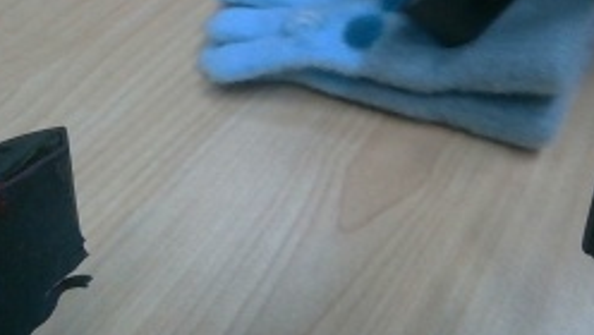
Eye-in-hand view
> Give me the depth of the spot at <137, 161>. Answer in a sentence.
As far as I can tell, the spot at <137, 161> is 16.1 centimetres from the camera.
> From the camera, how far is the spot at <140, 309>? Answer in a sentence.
Along the camera's viewing axis, the spot at <140, 309> is 12.8 centimetres out.
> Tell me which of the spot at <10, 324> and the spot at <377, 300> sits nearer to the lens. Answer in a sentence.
From the camera's viewpoint, the closer of the spot at <10, 324> and the spot at <377, 300> is the spot at <10, 324>.
